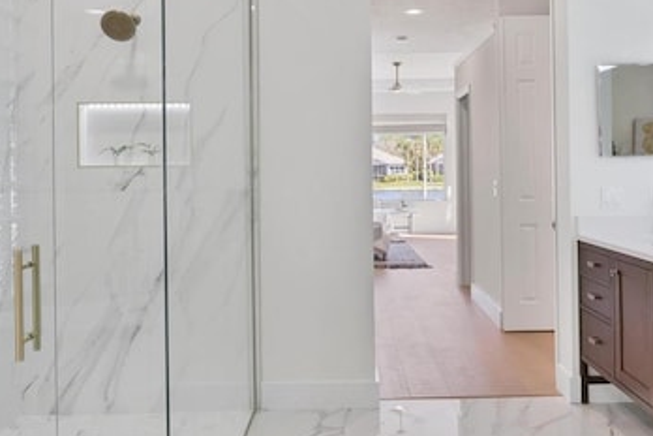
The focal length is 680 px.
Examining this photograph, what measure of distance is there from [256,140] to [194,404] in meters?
1.54

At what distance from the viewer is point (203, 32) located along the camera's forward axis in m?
2.38

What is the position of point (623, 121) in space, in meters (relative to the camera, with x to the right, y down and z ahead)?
(1.53, -0.50, 3.39)

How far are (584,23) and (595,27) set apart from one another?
0.06 meters

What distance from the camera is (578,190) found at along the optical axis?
3.45 metres

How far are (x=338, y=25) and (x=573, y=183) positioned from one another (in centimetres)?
146

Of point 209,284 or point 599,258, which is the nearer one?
point 209,284

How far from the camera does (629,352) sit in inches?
117

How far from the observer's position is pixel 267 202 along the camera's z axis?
11.5 ft

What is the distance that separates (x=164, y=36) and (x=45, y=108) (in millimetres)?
383

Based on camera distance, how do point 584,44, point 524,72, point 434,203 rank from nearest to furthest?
point 584,44 < point 524,72 < point 434,203

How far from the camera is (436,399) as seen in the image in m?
3.63

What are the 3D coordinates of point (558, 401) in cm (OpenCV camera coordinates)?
(120, 94, 353)

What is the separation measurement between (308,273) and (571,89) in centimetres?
166

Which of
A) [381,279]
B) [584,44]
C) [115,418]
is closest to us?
[115,418]

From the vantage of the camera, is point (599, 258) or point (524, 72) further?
point (524, 72)

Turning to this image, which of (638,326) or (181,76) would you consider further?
(638,326)

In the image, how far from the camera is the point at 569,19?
339cm

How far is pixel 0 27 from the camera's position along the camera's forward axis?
201 cm

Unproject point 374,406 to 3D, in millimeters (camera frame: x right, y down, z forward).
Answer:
(247, 950, 3504)

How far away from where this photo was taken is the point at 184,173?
2141 millimetres

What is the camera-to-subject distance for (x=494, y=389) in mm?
3753

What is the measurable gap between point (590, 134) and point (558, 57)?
0.46 m
